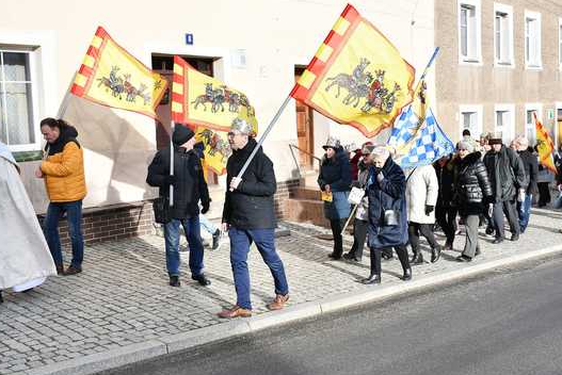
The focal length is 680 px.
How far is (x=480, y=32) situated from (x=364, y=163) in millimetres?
11959

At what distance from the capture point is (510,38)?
2150 cm

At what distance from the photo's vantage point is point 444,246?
10.7 m

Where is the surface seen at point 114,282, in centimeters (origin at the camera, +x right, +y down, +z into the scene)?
(-198, 114, 810)

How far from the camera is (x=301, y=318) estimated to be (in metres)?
6.99

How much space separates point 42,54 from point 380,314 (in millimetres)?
6297

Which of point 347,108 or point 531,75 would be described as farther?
point 531,75

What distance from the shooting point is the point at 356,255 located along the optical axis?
955cm

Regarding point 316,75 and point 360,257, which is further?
point 360,257

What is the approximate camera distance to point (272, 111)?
13.6 m

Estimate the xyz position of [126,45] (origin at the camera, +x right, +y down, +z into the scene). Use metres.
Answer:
(-2.50, -2.30, 10.89)

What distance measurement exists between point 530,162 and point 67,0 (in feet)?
27.5

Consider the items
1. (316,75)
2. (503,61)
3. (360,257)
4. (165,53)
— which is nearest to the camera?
(316,75)

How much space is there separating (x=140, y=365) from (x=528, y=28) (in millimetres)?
21102

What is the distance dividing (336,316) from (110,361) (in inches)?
97.1

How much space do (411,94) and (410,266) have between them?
2.13 meters

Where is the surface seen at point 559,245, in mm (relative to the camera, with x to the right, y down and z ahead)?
(4477, 934, 10918)

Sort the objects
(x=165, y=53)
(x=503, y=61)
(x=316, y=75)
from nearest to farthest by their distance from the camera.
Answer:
(x=316, y=75) < (x=165, y=53) < (x=503, y=61)

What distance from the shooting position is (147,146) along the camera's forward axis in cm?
1141

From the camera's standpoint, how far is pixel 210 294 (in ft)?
24.9

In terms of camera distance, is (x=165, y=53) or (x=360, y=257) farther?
(x=165, y=53)

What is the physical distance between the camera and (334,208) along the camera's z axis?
9.60m

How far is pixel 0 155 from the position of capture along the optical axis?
693 cm
